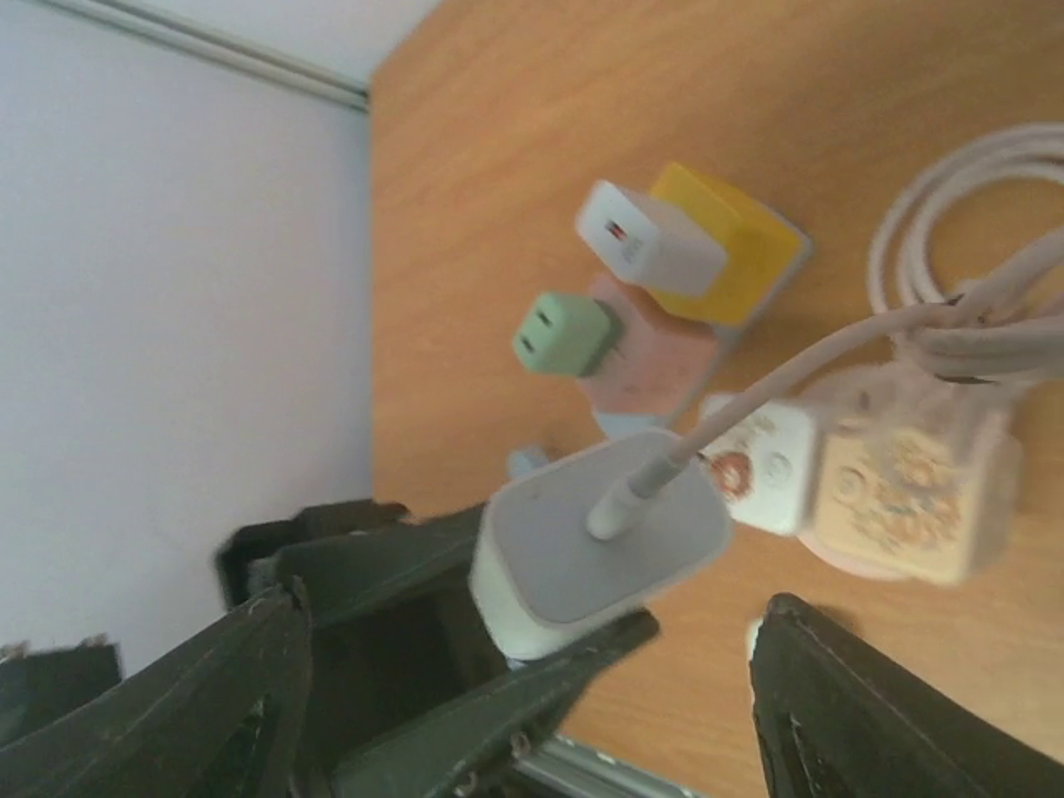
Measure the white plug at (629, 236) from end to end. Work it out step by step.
True span ≈ 7.1 cm
Endpoints: (579, 217), (721, 271)
Apparent span = √((721 − 579)² + (271 − 217)²) = 152 px
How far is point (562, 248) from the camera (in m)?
0.521
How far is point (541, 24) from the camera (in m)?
0.552
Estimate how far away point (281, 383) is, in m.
0.756
